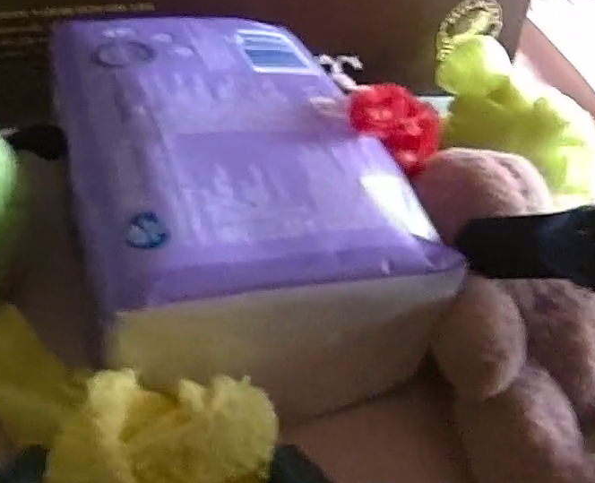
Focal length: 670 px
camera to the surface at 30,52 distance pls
25.9 centimetres
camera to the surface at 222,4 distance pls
27.5 centimetres
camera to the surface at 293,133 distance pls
19.9 centimetres
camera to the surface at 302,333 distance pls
17.1 centimetres
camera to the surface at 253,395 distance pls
13.7 centimetres
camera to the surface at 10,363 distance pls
16.6 centimetres
